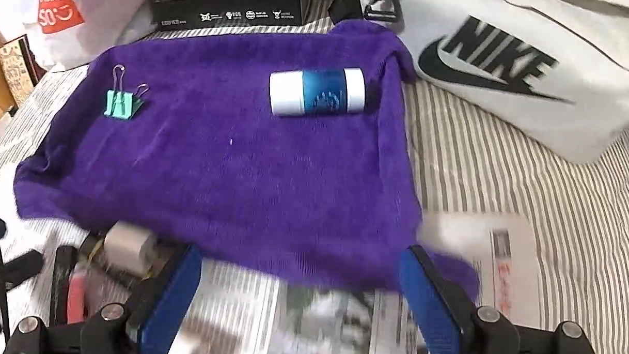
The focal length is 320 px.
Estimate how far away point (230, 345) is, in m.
0.169
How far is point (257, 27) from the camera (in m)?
0.380
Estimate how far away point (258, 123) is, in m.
0.269
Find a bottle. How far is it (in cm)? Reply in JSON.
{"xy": [298, 92], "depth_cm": 24.5}
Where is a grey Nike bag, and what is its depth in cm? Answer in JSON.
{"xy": [519, 15], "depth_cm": 18.4}
